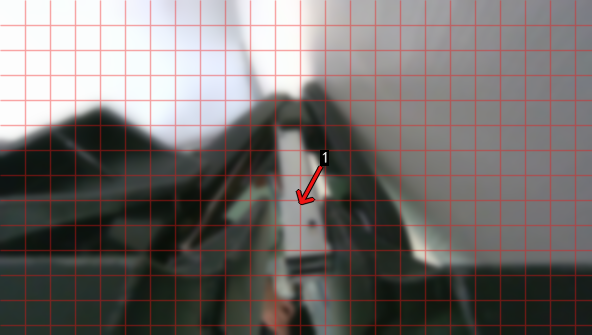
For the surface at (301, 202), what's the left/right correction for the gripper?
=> Right by 3mm
